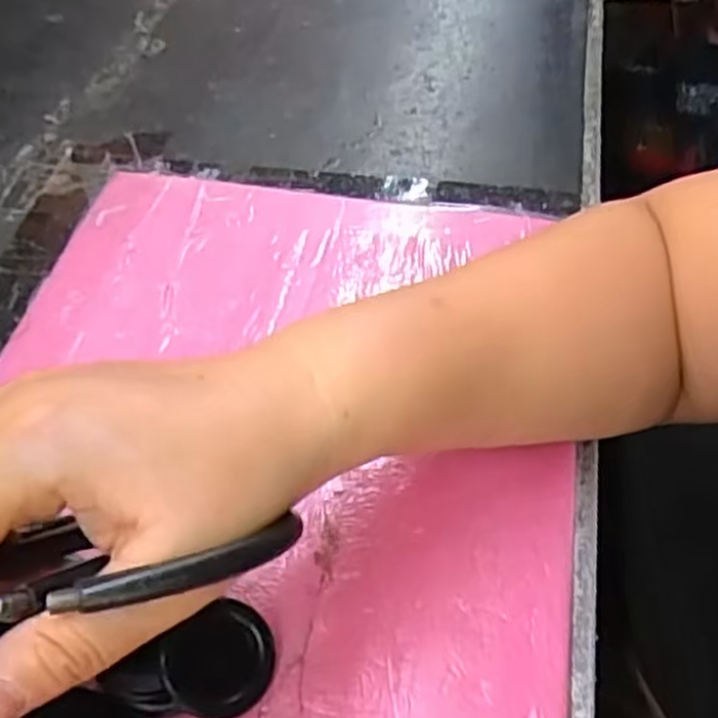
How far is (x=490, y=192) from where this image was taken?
49.8cm

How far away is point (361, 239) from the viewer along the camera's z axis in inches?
18.09

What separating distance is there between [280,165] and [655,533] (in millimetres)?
339

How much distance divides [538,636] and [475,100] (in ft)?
1.25

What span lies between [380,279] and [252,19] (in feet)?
0.99

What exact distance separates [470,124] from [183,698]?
40.2 centimetres

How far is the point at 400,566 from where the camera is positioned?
332mm

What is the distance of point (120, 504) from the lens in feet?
0.70

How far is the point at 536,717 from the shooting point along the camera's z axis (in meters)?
0.29

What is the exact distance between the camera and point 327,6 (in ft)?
2.12

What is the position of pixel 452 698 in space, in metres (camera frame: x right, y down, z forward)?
(0.035, 0.126, 0.299)

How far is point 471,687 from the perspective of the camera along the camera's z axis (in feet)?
0.99

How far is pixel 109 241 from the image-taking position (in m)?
0.46

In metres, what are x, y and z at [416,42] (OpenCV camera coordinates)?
(0.043, -0.234, 0.606)

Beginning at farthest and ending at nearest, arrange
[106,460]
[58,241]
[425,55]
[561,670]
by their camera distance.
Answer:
[425,55] → [58,241] → [561,670] → [106,460]

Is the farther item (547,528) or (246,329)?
(246,329)

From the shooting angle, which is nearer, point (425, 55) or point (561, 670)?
point (561, 670)

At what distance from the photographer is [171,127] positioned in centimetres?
54.2

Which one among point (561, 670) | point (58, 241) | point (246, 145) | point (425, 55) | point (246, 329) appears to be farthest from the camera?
point (425, 55)

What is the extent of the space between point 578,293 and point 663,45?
1.00m

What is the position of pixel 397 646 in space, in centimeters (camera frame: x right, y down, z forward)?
(1.5, 11.1, 31.2)

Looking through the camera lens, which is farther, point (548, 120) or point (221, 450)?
point (548, 120)

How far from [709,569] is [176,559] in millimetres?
411
